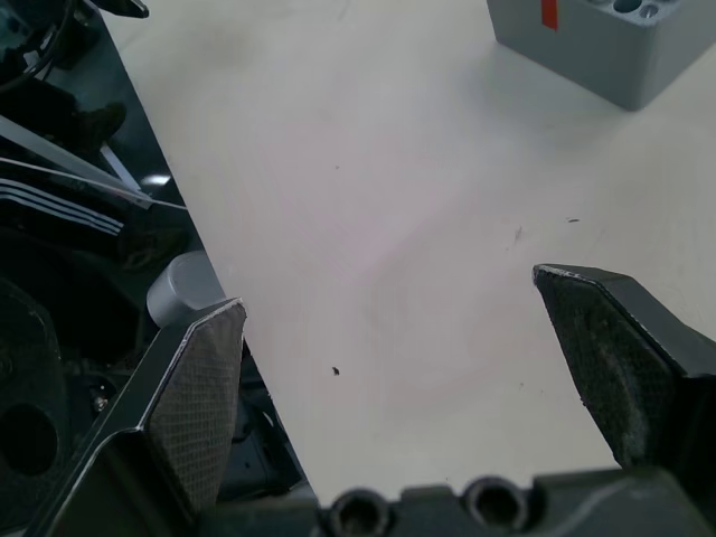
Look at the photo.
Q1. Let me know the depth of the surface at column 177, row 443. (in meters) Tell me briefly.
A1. Maybe 0.066 m.

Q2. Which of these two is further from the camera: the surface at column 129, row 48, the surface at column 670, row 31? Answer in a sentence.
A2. I'd go with the surface at column 129, row 48.

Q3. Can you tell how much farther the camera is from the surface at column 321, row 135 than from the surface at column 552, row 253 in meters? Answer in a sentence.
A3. It's 0.069 m farther away.

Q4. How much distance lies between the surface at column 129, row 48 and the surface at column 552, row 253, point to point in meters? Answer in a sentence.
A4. That's roughly 0.372 m.

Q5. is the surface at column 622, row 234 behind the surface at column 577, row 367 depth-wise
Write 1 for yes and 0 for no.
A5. 1

